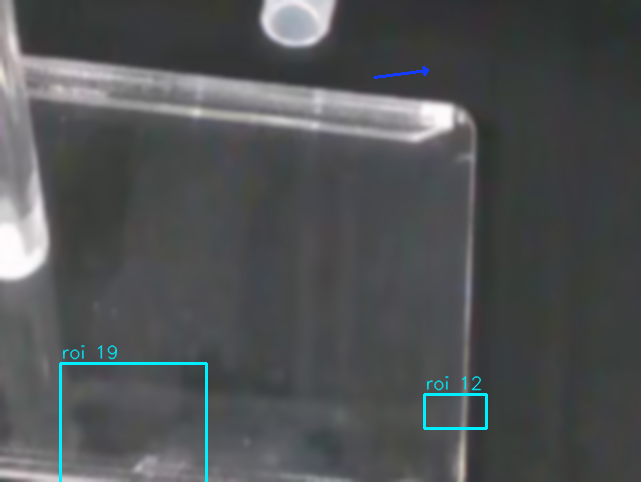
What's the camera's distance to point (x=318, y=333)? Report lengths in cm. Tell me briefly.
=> Roughly 32.9 centimeters from the viewpoint.
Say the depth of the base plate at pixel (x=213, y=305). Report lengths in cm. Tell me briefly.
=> Looks like 32.9 centimeters.
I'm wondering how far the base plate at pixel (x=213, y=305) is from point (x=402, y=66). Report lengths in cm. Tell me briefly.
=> They're about 7.8 centimeters apart.
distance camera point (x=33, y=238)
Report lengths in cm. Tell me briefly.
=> That's 31.4 centimeters.
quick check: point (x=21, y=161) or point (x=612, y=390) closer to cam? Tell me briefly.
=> That would be point (x=21, y=161).
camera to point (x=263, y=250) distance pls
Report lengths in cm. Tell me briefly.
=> It's 33.6 centimeters away.
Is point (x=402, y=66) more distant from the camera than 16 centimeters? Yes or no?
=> Yes
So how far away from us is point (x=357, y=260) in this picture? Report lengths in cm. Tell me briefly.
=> That's 33.8 centimeters.
